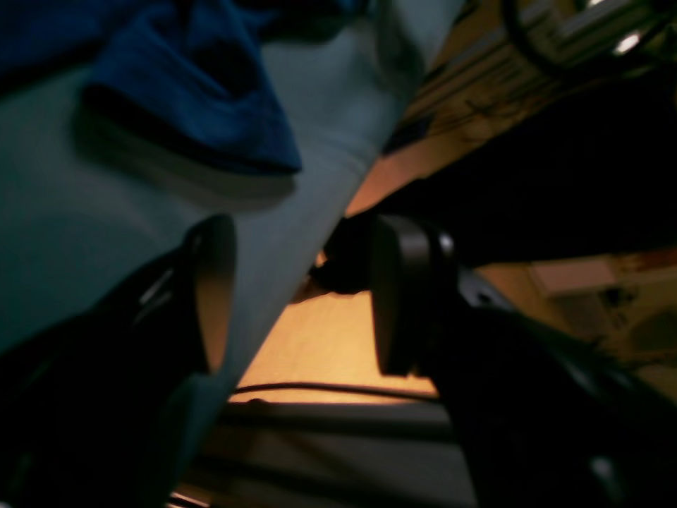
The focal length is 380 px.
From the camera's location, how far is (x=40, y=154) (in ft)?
0.358

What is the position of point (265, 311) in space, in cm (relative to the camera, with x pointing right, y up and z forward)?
(-3.0, -2.4, 15.7)

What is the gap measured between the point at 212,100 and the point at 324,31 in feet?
0.362

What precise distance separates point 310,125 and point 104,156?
11.0cm

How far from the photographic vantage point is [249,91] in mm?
177

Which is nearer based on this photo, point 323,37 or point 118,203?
point 118,203

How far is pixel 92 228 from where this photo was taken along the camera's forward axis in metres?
0.115

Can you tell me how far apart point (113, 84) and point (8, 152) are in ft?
0.144

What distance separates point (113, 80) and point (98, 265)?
2.68 inches

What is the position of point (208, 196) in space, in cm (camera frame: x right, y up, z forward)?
(-5.2, 2.3, 14.8)

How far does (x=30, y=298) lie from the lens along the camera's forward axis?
0.099 m

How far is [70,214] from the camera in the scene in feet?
0.364

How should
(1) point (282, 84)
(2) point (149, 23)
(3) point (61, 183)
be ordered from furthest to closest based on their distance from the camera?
(1) point (282, 84), (2) point (149, 23), (3) point (61, 183)

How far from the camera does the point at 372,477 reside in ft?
0.519

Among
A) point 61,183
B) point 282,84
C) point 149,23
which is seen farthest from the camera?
point 282,84

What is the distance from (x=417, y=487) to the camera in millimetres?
145

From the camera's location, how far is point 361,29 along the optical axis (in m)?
0.263

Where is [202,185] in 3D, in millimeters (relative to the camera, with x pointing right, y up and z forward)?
(-54, 27, 147)

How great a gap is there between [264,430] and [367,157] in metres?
0.164

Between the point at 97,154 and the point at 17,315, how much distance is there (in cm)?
5.6

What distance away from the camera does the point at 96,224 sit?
0.380 ft

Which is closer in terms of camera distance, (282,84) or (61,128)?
(61,128)

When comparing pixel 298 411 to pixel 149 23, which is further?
pixel 298 411
